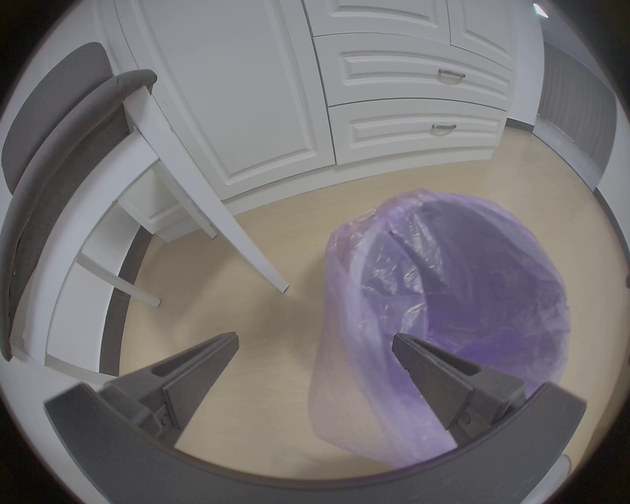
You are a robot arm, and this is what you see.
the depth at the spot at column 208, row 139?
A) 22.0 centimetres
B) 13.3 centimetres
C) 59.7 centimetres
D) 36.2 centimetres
D
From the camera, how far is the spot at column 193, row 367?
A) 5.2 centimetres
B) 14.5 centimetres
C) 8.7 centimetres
A
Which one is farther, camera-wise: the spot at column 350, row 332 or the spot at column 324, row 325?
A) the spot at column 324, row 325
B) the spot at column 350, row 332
A
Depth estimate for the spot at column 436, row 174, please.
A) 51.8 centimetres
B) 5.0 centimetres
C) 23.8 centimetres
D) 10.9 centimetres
A
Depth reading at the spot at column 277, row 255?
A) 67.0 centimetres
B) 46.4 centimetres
B
